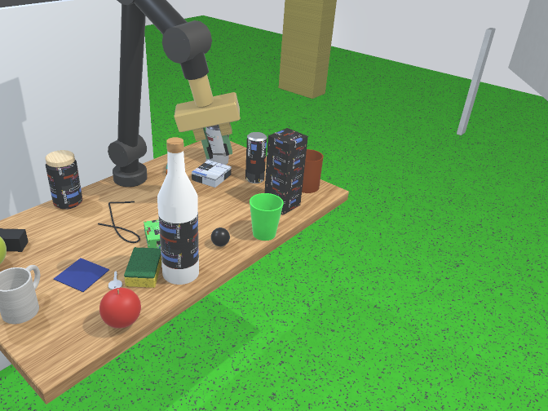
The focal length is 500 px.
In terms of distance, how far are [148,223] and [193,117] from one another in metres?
0.265

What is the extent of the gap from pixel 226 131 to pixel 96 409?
112.4 centimetres

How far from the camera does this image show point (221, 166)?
1376mm

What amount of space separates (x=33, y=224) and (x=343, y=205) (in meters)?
1.993

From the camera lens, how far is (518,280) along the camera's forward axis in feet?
7.872

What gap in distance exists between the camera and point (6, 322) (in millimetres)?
873

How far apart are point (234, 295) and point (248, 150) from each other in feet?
3.324

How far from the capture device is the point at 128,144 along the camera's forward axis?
125.4cm

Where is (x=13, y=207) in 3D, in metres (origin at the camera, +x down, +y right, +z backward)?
(0.006, -0.833, -1.536)

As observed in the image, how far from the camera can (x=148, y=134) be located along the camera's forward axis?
6.109 ft

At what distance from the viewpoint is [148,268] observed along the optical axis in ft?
3.223

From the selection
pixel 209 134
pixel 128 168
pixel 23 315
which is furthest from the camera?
pixel 209 134

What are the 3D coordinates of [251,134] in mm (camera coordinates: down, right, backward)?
(-190, -60, -1318)

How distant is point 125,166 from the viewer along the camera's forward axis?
1.289 m

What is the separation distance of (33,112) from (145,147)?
44.4 centimetres

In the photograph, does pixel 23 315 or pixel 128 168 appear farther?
pixel 128 168

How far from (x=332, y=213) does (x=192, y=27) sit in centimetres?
193.1

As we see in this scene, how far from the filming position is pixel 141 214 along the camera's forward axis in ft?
3.940

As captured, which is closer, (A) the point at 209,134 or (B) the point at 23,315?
(B) the point at 23,315

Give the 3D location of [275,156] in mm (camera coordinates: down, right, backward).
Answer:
(-117, 3, -1179)

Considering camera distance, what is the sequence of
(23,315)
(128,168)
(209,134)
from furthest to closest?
(209,134) → (128,168) → (23,315)

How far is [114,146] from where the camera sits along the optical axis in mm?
1254
